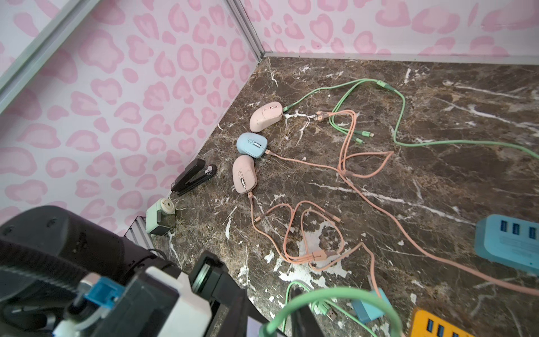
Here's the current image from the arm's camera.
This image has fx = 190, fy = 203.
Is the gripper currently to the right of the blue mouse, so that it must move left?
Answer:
yes
